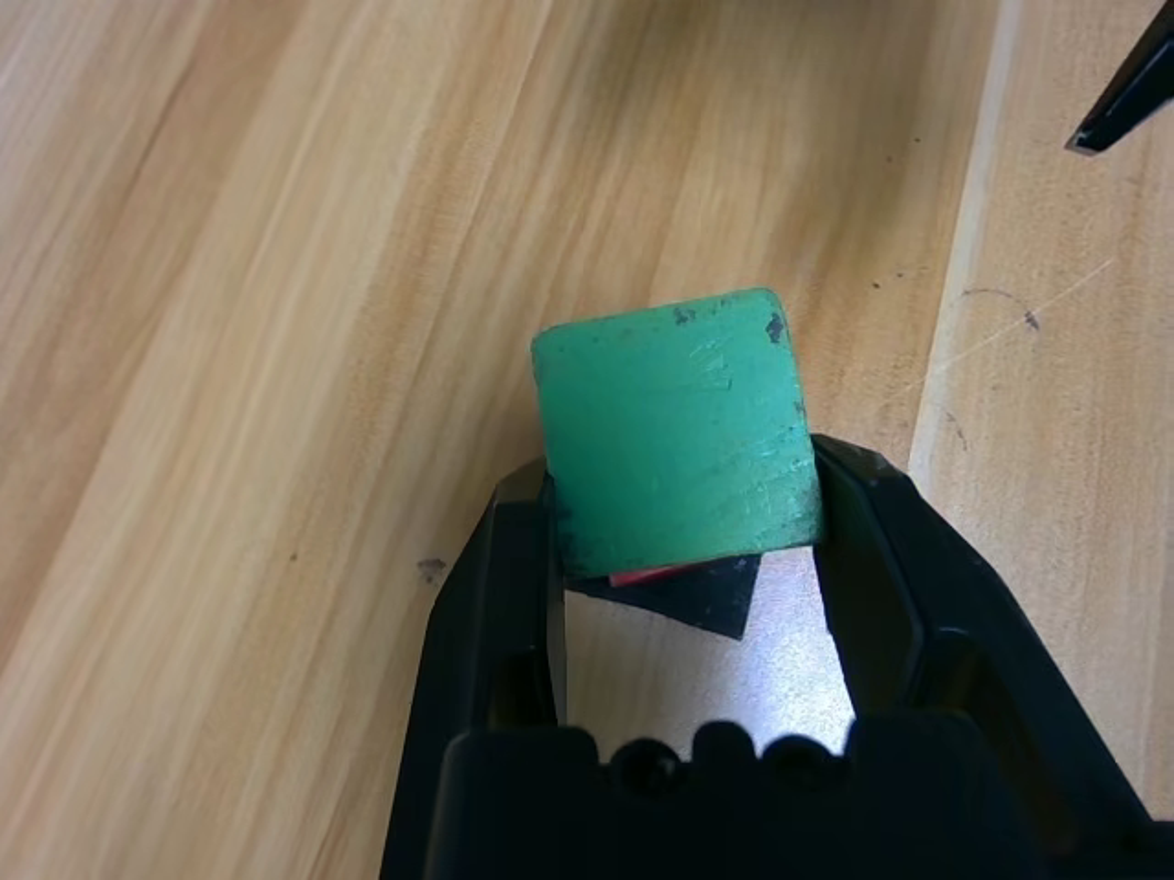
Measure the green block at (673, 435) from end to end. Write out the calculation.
Physical size ≈ 4.2 cm
Endpoints: (546, 458), (805, 412)
Apparent size = √((805 − 546)² + (458 − 412)²) = 263 px
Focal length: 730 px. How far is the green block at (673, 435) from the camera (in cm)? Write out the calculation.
Depth = focal length × physical size ÷ apparent size = 730 × 4.2 ÷ 263 = 11.7 cm
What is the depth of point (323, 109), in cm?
22.2
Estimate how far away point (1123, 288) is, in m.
0.201
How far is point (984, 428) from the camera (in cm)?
19.5
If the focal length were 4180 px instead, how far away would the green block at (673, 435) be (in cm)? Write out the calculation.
Depth = focal length × physical size ÷ apparent size = 4180 × 4.2 ÷ 263 = 66.8 cm
